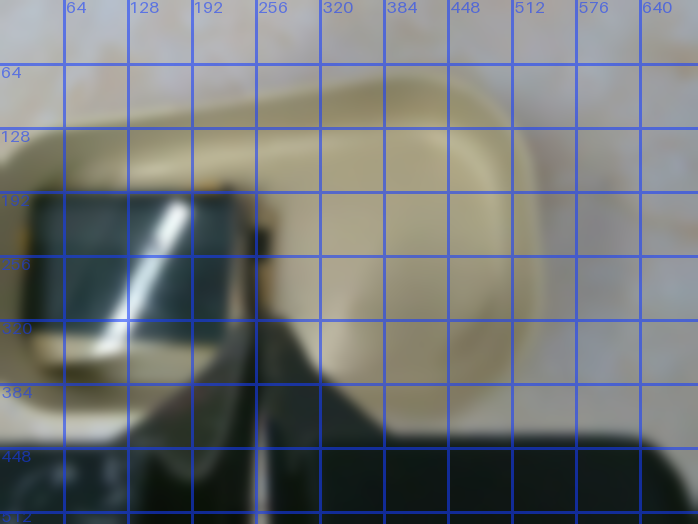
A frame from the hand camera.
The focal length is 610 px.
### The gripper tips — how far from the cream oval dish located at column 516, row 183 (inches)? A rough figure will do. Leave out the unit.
4

